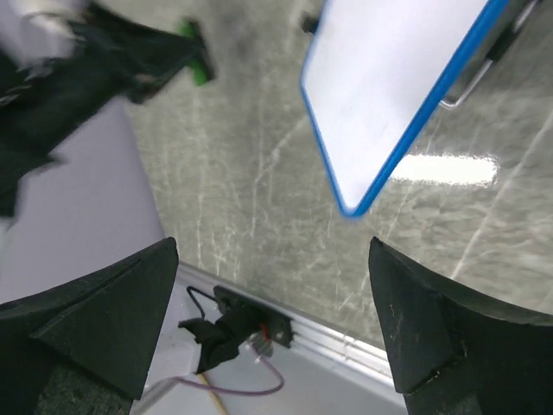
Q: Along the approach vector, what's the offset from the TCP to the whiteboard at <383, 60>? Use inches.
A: 4.5
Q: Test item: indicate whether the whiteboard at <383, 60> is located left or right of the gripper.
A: right
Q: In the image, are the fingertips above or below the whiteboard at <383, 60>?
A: below
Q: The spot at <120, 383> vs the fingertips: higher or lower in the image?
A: lower
